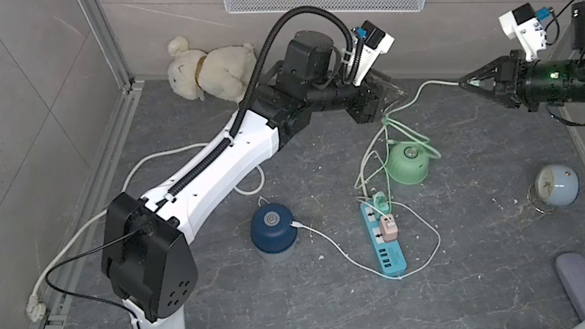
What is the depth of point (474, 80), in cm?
67.6
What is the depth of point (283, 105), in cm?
59.5
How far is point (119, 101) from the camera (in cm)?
125.8
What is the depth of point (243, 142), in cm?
55.1
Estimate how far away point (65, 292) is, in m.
0.482
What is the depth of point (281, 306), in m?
0.850
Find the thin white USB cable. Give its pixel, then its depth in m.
(436, 231), 0.939 m
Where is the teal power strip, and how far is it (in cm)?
(390, 260), 87.6 cm
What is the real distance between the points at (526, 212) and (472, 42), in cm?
45.8
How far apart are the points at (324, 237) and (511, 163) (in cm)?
51.0
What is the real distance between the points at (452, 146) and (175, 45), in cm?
74.1
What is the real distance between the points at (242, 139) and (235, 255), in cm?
44.7
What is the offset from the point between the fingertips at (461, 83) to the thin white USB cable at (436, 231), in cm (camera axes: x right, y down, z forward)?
2.8, 29.4, 24.7
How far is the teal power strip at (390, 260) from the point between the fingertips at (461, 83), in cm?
38.9
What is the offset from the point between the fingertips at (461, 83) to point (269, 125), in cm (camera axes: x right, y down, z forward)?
-28.5, 6.3, -12.1
